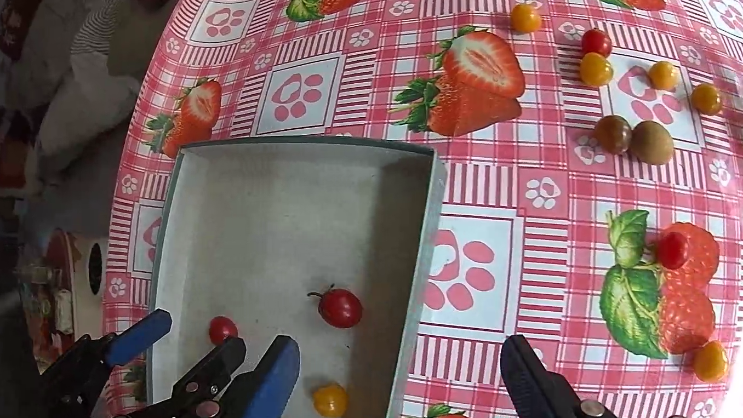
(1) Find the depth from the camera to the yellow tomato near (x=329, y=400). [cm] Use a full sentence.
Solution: In camera coordinates, the yellow tomato near (x=329, y=400) has a depth of 18.0 cm.
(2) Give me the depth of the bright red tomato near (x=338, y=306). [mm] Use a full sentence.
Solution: In camera coordinates, the bright red tomato near (x=338, y=306) has a depth of 180 mm.
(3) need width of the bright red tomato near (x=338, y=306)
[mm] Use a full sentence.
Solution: A grasp on the bright red tomato near (x=338, y=306) requires a jaw opening of about 22 mm.
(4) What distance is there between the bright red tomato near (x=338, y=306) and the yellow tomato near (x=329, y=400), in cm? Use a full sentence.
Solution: The bright red tomato near (x=338, y=306) and the yellow tomato near (x=329, y=400) sit about 5.7 cm from each other.
